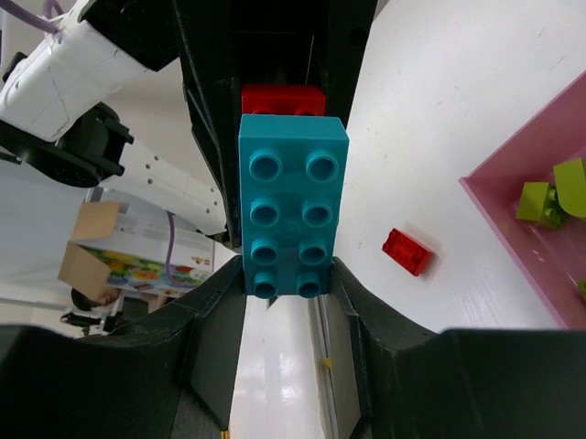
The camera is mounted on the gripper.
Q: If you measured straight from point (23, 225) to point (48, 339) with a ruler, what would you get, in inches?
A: 129 inches
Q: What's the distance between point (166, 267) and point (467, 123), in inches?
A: 31 inches
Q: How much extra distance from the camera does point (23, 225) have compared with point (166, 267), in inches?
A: 66 inches
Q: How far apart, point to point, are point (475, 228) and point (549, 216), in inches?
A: 3 inches
